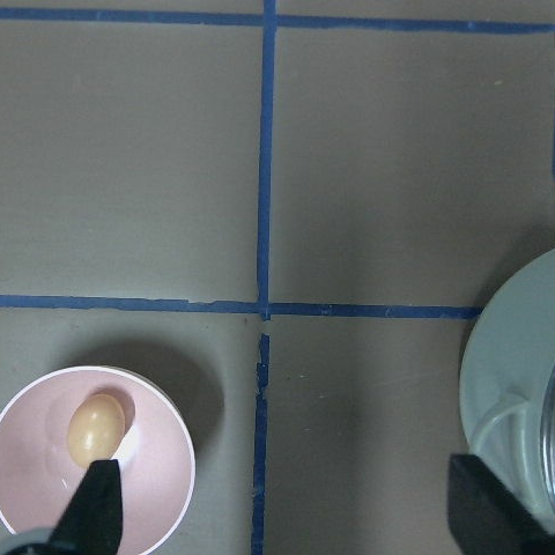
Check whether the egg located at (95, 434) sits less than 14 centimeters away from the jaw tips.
No.
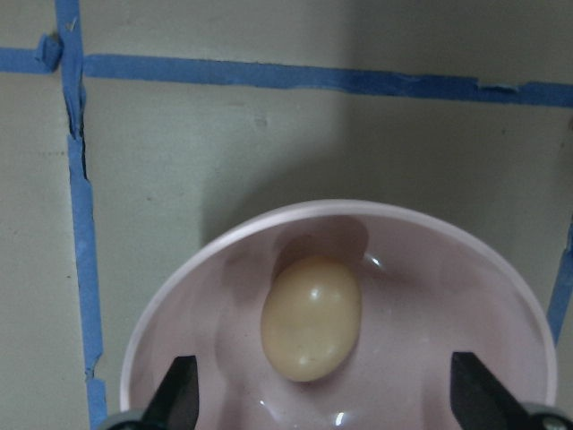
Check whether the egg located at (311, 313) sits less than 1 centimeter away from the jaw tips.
No.
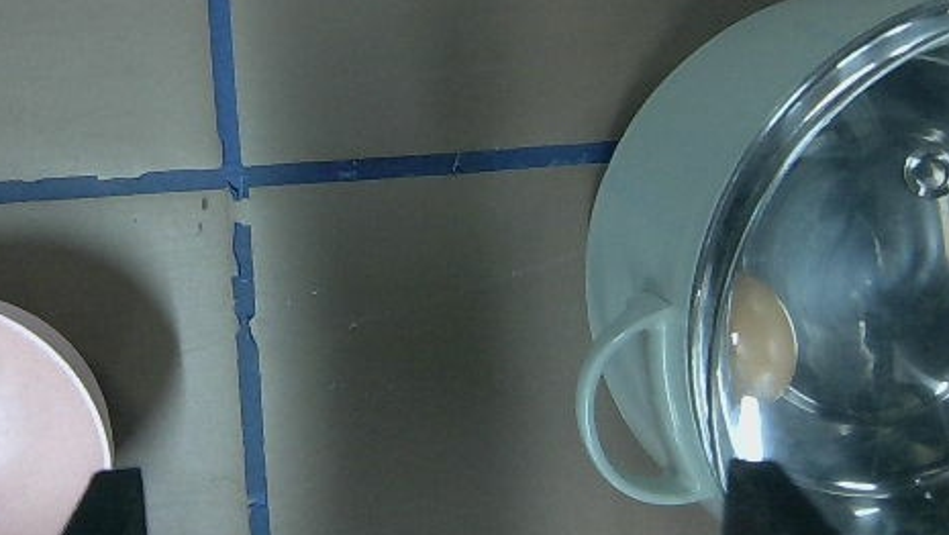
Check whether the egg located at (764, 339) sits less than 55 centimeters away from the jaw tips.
Yes.
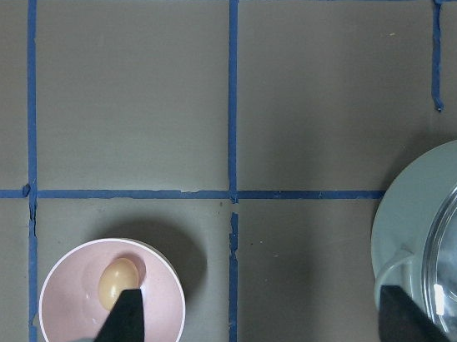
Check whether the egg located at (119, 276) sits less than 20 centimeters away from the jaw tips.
No.
